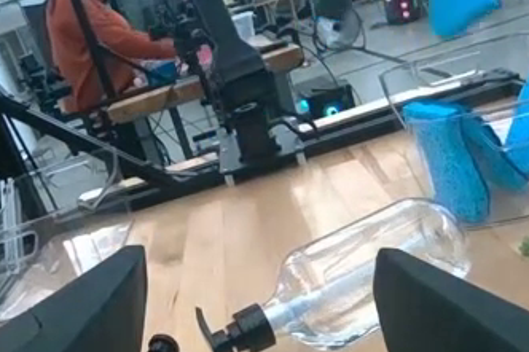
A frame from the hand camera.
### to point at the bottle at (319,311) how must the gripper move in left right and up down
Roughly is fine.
6 centimetres right, 14 centimetres down

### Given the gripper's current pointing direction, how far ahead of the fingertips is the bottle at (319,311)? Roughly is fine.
21 centimetres

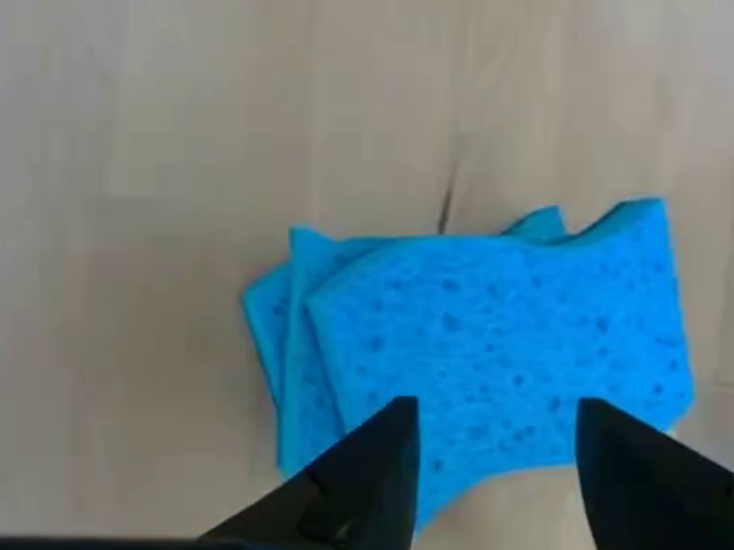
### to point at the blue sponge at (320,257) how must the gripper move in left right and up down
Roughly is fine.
4 centimetres left, 2 centimetres up

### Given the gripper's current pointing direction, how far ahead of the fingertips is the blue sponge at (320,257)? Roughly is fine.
5 centimetres

